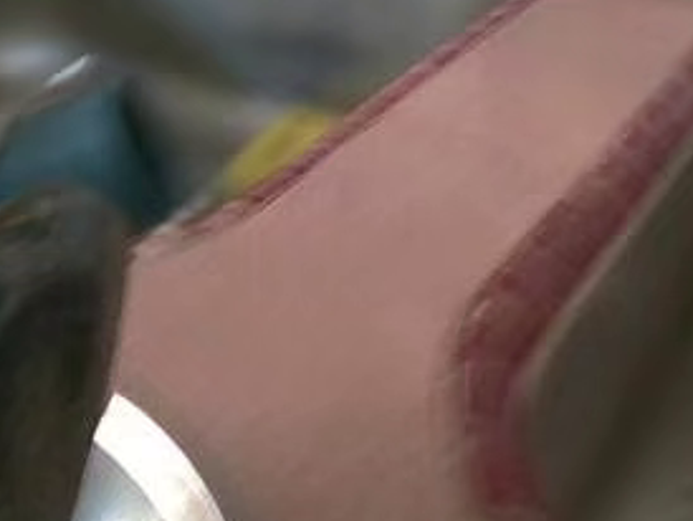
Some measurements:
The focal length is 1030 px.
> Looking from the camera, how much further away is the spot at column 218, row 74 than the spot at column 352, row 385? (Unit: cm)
37.6 cm
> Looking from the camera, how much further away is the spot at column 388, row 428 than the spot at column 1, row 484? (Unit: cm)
12.7 cm
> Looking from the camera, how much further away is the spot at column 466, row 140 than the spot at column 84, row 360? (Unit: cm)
20.4 cm
